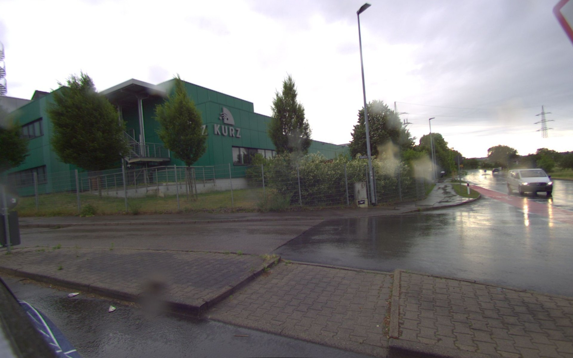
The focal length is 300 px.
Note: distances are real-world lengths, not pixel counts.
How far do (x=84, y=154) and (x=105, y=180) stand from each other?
987 centimetres

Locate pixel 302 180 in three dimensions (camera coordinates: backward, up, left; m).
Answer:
(-14.58, -0.14, -1.00)

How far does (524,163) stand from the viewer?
261ft

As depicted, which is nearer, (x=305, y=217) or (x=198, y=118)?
(x=305, y=217)

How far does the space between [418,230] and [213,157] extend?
579 inches

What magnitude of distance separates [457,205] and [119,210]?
1693 centimetres

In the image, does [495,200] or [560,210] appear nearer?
[560,210]

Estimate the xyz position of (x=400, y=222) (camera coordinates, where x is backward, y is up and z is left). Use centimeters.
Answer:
(-1692, -245, -673)

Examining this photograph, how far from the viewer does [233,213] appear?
1360 cm

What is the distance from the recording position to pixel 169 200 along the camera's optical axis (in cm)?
1664

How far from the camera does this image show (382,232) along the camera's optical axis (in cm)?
1572

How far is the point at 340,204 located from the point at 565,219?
8.50m

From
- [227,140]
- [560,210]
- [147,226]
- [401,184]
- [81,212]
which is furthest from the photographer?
[227,140]

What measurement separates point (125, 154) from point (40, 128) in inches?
570

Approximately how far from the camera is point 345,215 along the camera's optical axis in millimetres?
12838

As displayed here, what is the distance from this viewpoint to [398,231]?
16792mm

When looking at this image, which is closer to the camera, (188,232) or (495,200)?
(188,232)

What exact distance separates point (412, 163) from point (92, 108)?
2054cm

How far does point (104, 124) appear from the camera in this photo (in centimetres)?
1736

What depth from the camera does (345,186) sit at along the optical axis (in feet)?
52.6

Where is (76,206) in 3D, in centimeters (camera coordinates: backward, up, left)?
(-1662, -155, 1147)

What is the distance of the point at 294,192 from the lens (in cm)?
1364

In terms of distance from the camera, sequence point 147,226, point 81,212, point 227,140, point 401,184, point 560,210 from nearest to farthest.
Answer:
point 147,226, point 560,210, point 81,212, point 401,184, point 227,140
